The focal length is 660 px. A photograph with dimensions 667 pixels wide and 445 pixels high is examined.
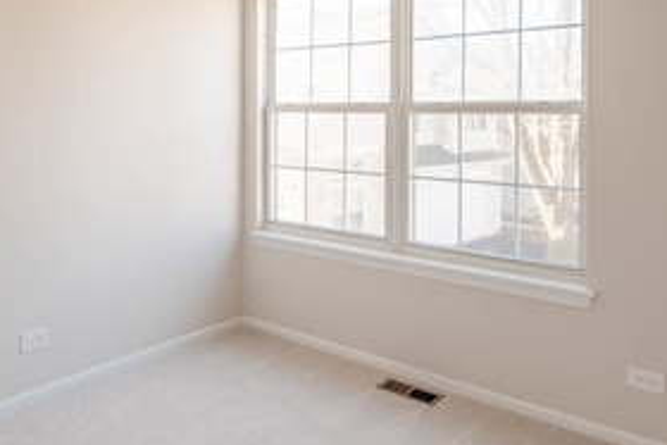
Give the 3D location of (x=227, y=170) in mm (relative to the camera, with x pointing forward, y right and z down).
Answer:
(4119, -686, -345)

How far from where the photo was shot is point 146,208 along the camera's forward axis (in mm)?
3600

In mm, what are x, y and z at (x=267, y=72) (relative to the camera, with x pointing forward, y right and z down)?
(4188, -437, -994)

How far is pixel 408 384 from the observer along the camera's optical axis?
143 inches

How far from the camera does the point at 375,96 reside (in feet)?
12.3

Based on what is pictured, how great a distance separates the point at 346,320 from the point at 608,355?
1.34 meters

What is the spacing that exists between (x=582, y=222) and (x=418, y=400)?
1155 millimetres

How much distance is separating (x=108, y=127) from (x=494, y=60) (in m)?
2.01

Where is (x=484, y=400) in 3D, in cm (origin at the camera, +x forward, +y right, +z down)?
(346, 69, 82)

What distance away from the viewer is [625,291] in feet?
9.99

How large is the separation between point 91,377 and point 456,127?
2.29 meters

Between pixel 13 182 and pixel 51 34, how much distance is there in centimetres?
74

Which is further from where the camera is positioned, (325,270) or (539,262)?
(325,270)

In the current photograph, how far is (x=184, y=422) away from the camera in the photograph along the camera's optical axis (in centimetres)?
308

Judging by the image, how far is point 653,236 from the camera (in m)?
2.95

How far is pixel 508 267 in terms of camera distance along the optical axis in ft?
11.1

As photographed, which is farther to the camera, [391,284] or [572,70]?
[391,284]

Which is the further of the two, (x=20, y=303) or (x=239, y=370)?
(x=239, y=370)

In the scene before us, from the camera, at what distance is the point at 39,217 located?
3049 millimetres

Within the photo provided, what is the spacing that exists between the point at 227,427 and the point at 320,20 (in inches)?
92.3

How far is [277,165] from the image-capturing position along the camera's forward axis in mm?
4260
